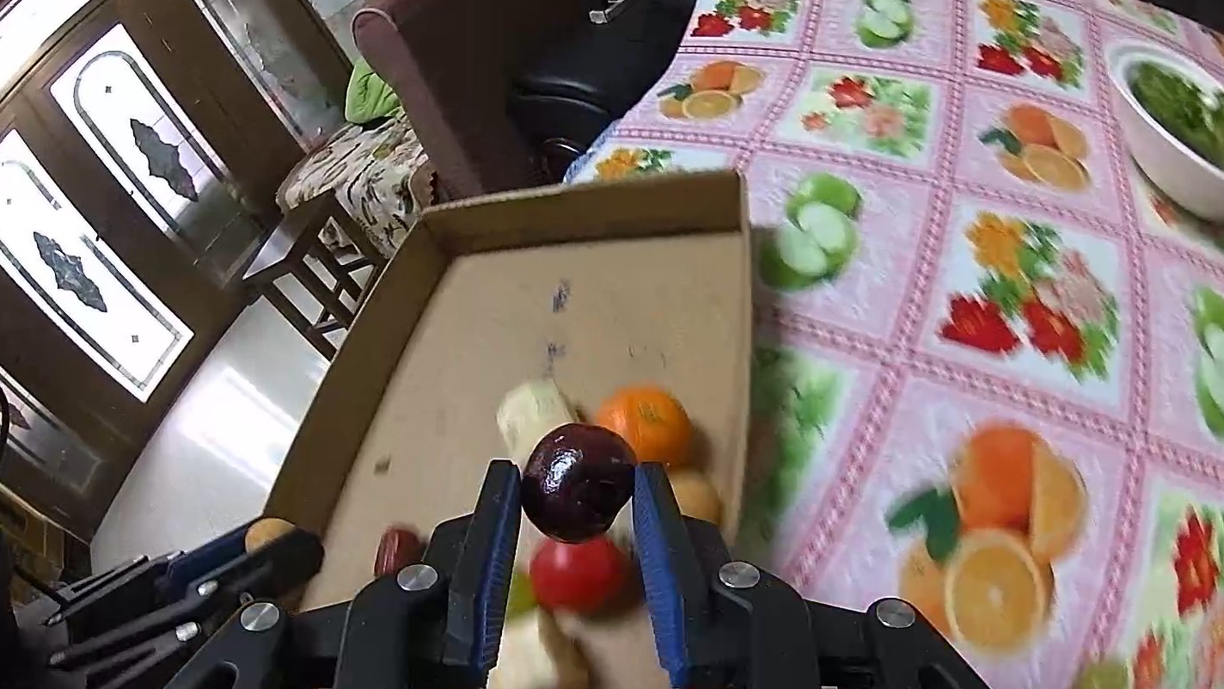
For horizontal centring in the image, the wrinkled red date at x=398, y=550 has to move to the right.
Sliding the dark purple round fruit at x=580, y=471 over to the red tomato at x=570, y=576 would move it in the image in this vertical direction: down.
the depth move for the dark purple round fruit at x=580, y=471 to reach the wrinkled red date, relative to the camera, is farther
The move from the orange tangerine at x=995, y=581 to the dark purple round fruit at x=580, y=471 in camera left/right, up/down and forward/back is 144mm to the left, 53mm up and 7mm back.
